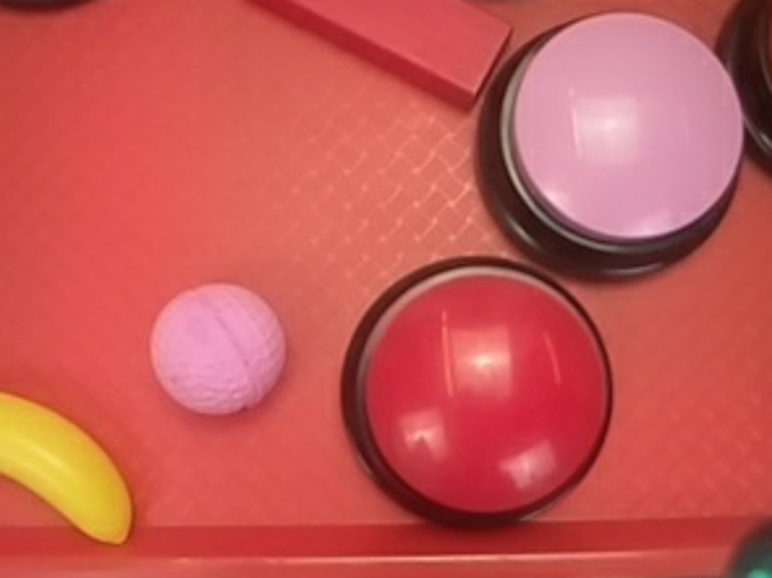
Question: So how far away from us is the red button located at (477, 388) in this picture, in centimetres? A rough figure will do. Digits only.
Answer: 25

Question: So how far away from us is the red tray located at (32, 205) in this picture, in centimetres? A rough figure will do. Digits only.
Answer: 28

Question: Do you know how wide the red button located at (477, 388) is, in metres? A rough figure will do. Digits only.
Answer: 0.08

